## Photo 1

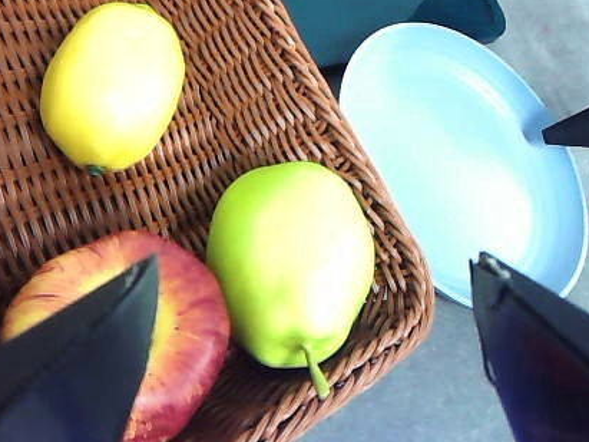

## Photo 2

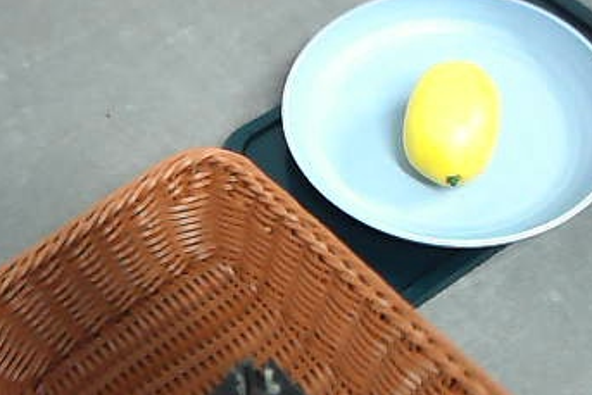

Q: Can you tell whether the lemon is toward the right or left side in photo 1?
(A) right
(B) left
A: (B) left
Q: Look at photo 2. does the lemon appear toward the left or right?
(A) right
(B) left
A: (A) right
